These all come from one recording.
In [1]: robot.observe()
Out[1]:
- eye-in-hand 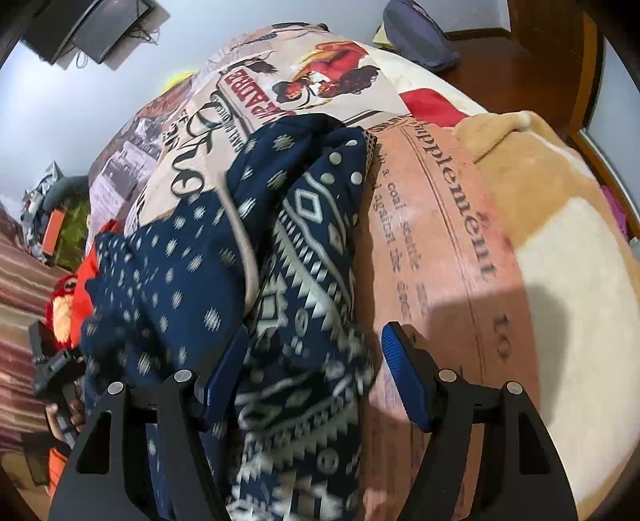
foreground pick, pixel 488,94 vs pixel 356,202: Pixel 356,202.
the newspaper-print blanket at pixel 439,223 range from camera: 12.9 centimeters.
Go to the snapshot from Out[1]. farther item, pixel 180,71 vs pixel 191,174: Pixel 180,71.
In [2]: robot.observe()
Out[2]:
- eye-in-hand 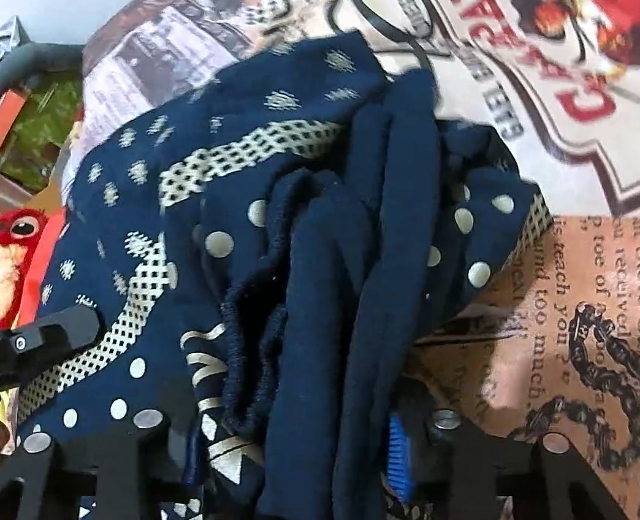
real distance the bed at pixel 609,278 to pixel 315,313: 14.0 centimeters.
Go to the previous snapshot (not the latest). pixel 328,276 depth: 11.6 centimeters.
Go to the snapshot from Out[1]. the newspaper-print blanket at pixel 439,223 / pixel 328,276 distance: 7.4 centimeters.
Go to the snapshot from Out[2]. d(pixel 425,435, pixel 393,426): 0.9 centimeters.
